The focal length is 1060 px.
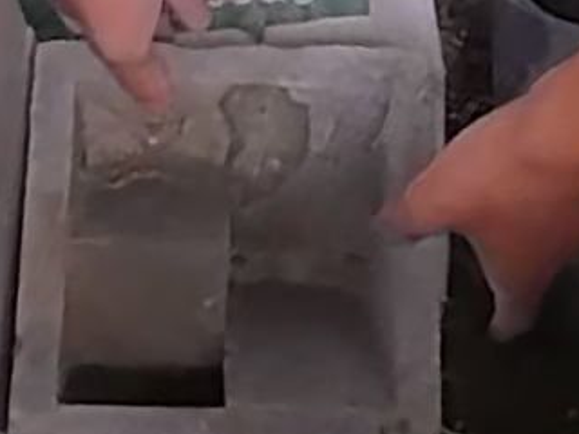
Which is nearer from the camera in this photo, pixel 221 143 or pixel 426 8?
pixel 221 143

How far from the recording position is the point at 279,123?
20.77 inches

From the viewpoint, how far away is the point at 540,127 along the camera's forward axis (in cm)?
38.0

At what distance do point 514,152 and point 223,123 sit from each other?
19.4cm

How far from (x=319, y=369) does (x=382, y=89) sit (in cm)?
14.1

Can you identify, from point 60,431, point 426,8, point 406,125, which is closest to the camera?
point 60,431

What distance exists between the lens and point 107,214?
1.683 ft

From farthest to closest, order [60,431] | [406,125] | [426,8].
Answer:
[426,8], [406,125], [60,431]

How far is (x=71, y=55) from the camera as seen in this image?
51.3 centimetres

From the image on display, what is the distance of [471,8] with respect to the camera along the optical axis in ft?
2.14

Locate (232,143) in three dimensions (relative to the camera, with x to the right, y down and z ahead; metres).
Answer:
(-0.029, -0.038, 0.547)

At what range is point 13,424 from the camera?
46.7 centimetres

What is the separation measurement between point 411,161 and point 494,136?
0.374 ft

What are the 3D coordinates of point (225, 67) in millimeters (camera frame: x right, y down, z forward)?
(-31, -72, 515)

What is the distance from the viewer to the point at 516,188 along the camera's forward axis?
0.39 meters

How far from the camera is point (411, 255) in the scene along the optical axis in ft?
1.65

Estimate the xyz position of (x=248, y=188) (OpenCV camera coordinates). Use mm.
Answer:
(-21, -14, 544)

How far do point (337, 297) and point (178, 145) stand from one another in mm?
121

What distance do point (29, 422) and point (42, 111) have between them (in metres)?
0.15

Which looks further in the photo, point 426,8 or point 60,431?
point 426,8

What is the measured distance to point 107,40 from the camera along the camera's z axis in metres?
0.45

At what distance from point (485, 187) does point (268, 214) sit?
164 millimetres

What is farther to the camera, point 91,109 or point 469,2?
point 469,2
